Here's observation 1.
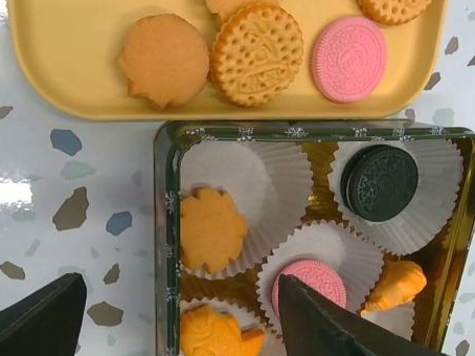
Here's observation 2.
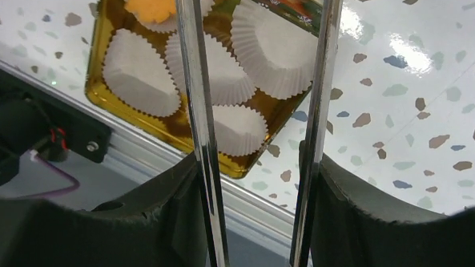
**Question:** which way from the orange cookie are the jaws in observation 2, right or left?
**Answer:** right

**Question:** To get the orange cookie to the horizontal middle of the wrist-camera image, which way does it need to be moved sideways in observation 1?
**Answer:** right

